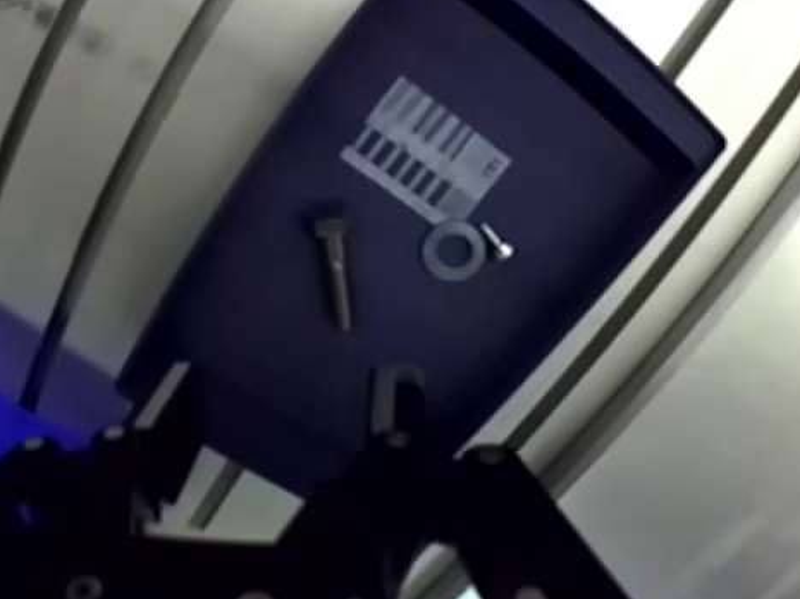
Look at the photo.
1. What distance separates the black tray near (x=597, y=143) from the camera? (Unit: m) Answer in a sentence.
Looking through the camera, the black tray near (x=597, y=143) is about 0.227 meters away.
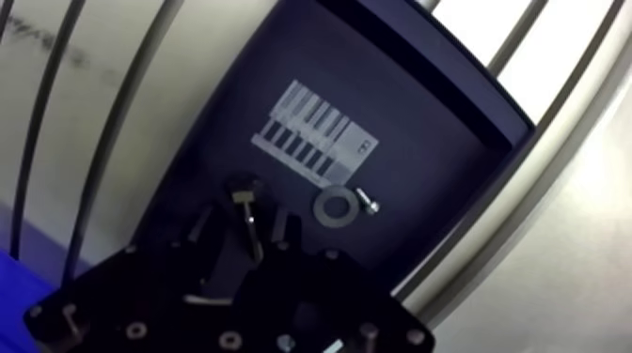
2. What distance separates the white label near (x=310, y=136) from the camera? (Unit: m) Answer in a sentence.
Looking through the camera, the white label near (x=310, y=136) is about 0.167 meters away.
